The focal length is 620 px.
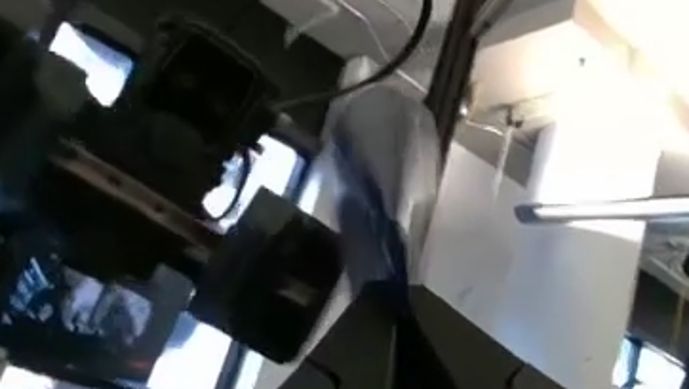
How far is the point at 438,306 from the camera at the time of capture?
9.5 cm

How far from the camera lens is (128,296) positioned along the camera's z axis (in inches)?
43.06

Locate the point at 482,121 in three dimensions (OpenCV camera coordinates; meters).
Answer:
(0.853, -0.454, 3.846)

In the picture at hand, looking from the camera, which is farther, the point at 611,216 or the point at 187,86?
the point at 611,216

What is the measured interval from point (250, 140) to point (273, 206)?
0.045 m

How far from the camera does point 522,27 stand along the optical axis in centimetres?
326.8

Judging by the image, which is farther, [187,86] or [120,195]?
[187,86]

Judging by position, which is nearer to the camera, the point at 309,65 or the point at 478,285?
the point at 478,285

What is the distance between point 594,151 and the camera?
3.575 m

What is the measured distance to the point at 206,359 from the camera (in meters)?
3.531

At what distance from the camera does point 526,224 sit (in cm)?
346.4

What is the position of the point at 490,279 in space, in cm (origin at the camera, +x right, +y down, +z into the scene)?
(81.8, 47.9, 348.5)

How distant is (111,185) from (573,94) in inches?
142.88

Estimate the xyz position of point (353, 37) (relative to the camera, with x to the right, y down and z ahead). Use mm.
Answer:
(50, -978, 3856)

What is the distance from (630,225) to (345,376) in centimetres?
392.5

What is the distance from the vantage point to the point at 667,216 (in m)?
2.855

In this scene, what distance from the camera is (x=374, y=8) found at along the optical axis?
3604mm

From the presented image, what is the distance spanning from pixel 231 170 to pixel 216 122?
0.085 ft

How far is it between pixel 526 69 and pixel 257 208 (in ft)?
11.359

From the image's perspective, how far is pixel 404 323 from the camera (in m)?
0.089

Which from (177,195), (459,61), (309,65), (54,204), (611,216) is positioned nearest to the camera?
(54,204)

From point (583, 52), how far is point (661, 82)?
1.681 ft

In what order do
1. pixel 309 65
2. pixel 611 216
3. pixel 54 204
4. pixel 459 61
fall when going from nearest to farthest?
pixel 54 204, pixel 459 61, pixel 611 216, pixel 309 65
